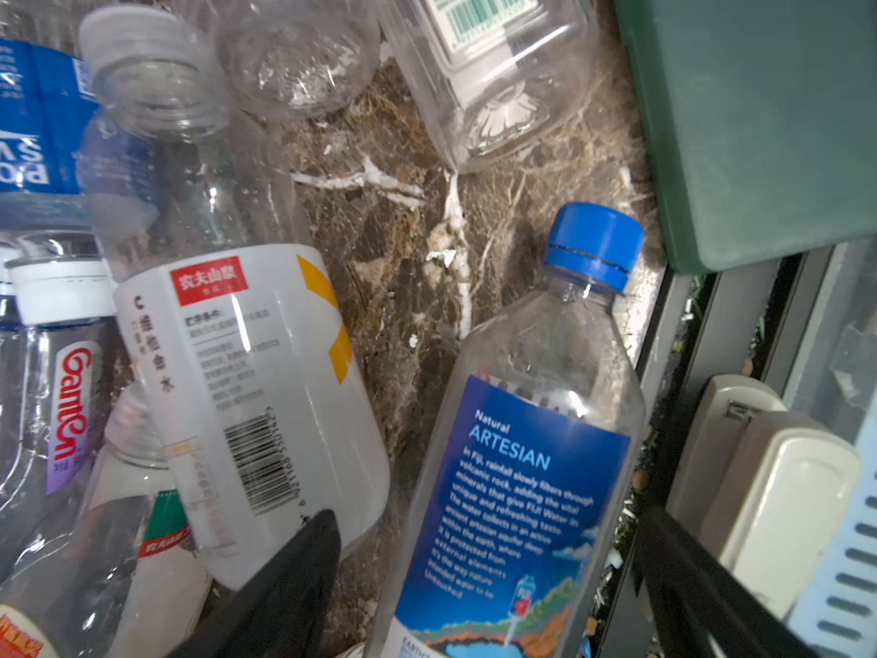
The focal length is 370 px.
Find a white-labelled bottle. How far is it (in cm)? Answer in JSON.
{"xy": [104, 590], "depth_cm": 14.4}
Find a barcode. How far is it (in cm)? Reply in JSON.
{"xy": [254, 440], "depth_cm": 11.2}
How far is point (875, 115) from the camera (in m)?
0.121
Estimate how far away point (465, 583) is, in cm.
10.5
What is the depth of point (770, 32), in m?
0.122
